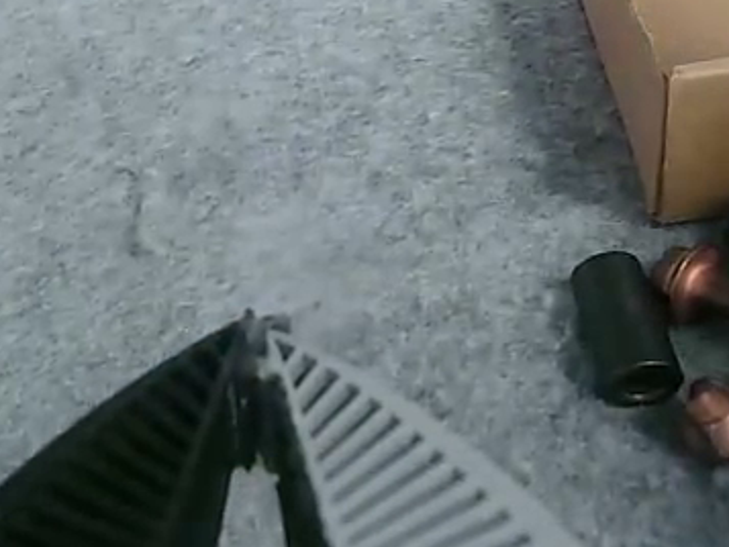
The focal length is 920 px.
Figure out whether the spot at (103, 7) or the spot at (227, 280) is nearer the camera.
The spot at (227, 280).

How far away does the spot at (29, 21) sit from the point where this was shot?
403 mm.

what depth is the spot at (78, 37) at
384 mm.

If I'm looking through this camera, how far away is the spot at (384, 531)?
91 mm.

